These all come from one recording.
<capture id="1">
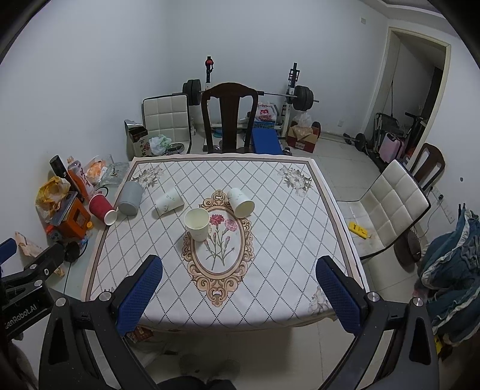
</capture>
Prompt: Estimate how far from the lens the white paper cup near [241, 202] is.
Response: Approximately 577 millimetres

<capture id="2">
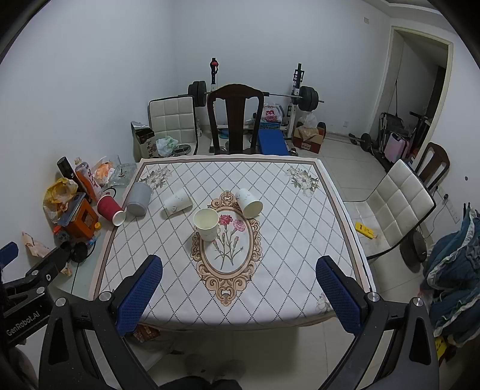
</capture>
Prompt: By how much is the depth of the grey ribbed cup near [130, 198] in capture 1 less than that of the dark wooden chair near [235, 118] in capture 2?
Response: 742 millimetres

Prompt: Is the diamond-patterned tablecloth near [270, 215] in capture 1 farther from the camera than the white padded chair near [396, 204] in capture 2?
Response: No

